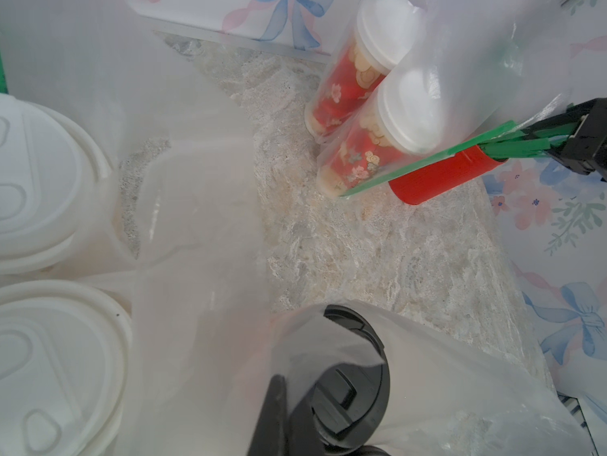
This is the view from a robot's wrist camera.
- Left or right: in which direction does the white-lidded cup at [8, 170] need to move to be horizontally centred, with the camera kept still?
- right
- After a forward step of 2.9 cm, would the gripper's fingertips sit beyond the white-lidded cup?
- no
